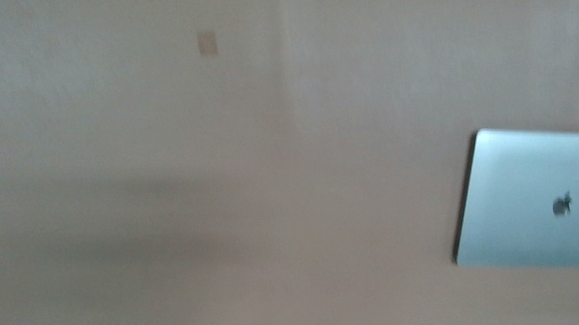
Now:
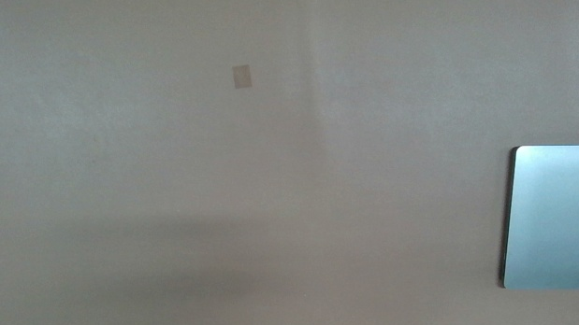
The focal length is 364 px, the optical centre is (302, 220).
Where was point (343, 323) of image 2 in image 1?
[305, 295]
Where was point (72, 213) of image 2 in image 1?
[22, 181]
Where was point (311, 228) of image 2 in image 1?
[277, 203]
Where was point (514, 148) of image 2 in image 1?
[475, 132]
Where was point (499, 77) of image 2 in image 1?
[465, 60]
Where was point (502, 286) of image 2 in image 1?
[455, 262]
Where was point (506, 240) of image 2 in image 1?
[462, 219]
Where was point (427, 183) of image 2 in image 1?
[392, 162]
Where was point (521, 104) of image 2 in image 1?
[485, 88]
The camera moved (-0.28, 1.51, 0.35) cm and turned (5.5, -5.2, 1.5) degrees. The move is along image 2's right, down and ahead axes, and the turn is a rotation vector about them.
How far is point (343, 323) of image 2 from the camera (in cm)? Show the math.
Match in image 1: (305, 295)
Lens distortion: small
With the camera's turn undone = (305, 295) rotated by (-5.5, 5.2, -1.5) degrees = (341, 332)
Shift in y = 332 - 323 = 9 px, too small to triangulate
Depth by eye ≈ 56.1 cm
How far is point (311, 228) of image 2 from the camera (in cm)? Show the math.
Match in image 1: (277, 203)
Lens distortion: small
With the camera's turn undone = (277, 203) rotated by (-5.5, 5.2, -1.5) degrees = (310, 238)
Shift in y = 238 - 228 = 10 px
Pixels from centre = 238 - 220 = 18 px
Depth = (focal length * move down - pixels from centre * move ahead) / shift = (364 * 1.51 - 18 * 0.35) / 10 = (549.64 - 6.3) / 10 = 543.34 / 10 = 54.3 cm
